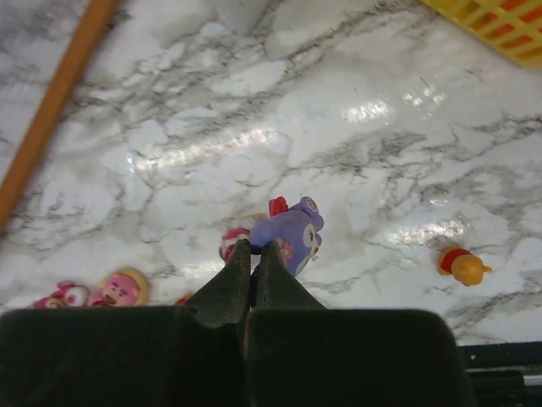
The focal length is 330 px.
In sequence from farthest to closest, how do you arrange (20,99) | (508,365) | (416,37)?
(20,99) > (508,365) > (416,37)

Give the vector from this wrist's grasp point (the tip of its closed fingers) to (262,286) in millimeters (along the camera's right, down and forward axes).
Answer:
(3, 3, -55)

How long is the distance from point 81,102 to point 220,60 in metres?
0.160

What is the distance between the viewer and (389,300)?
1.083ft

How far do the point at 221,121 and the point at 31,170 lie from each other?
0.216 metres

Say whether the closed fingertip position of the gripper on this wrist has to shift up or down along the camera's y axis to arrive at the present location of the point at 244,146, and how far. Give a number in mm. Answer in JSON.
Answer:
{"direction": "up", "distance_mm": 78}

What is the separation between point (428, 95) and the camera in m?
0.296

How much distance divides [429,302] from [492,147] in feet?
0.511

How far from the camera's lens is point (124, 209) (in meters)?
0.363

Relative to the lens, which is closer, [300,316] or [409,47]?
[300,316]

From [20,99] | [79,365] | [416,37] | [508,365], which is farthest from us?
[20,99]

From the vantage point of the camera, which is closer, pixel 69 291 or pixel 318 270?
pixel 318 270

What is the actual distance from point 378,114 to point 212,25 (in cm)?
18.0

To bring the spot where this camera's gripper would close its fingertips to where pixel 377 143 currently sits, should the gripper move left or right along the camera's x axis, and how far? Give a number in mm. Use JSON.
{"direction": "right", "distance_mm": 103}

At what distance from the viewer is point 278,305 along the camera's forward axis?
3.11 inches

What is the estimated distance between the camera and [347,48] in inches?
11.87

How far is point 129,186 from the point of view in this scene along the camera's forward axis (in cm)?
35.8

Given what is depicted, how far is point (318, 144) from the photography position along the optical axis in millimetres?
319

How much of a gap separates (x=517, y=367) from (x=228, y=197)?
33.1 centimetres

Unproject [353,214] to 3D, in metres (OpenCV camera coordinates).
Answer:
(0.078, 0.009, 0.323)

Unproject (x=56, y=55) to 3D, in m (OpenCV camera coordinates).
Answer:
(-0.231, -0.159, 0.349)

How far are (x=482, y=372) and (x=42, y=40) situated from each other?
1.858ft

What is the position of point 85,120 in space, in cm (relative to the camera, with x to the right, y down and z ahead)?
(-20.3, -9.1, 35.5)

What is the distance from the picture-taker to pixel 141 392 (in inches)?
1.16

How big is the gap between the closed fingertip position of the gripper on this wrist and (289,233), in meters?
0.016

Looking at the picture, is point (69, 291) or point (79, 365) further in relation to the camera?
point (69, 291)

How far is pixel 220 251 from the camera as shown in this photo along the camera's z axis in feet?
1.154
